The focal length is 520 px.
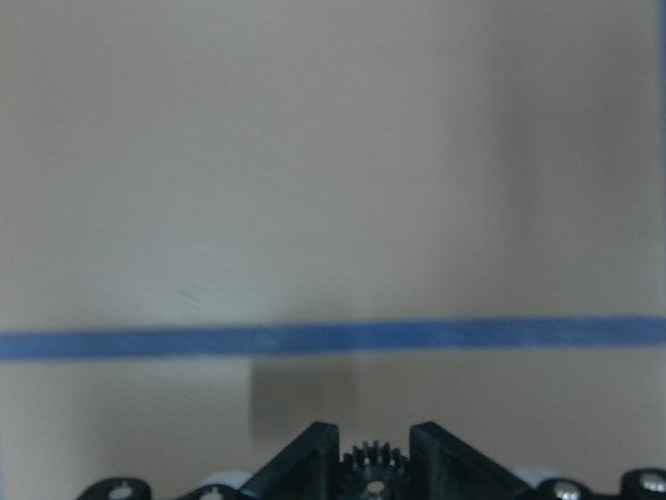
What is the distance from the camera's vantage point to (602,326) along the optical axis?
0.182 metres

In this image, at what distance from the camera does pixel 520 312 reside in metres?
0.183

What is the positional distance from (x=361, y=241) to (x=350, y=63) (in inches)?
2.43

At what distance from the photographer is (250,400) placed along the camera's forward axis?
7.38 inches

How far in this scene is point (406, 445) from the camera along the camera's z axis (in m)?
0.180

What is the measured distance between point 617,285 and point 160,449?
17.3cm

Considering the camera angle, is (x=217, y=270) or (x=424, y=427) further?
(x=217, y=270)

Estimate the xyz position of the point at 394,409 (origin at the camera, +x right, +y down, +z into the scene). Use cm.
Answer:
(2.2, 5.6, 18.5)

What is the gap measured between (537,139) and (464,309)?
0.064 meters

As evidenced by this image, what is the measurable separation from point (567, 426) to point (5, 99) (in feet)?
0.757

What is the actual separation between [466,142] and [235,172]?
8.1 cm

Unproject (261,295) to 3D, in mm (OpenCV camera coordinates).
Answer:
(-25, 16, 186)

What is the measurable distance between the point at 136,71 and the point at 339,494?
6.03 inches

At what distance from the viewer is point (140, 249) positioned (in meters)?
0.187

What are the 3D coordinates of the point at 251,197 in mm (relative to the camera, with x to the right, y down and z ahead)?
(-29, -18, 184)

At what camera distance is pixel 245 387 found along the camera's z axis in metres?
0.187

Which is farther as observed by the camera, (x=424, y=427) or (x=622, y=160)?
(x=622, y=160)

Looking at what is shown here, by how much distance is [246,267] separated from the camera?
0.609ft

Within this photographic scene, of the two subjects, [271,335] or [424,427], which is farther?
[271,335]

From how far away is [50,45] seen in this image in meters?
0.184

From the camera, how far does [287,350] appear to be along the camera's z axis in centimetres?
18.6
